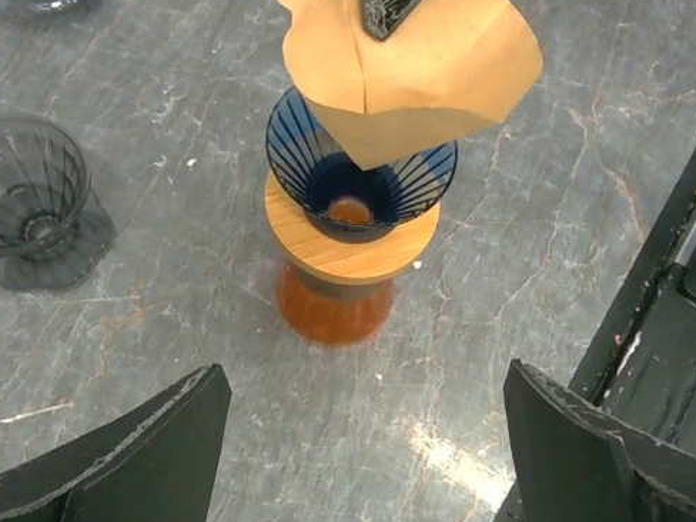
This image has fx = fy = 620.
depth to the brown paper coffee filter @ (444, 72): 0.273 m.
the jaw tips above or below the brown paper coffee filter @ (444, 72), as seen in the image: Below.
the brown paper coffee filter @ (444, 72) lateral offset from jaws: 0.035 m right.
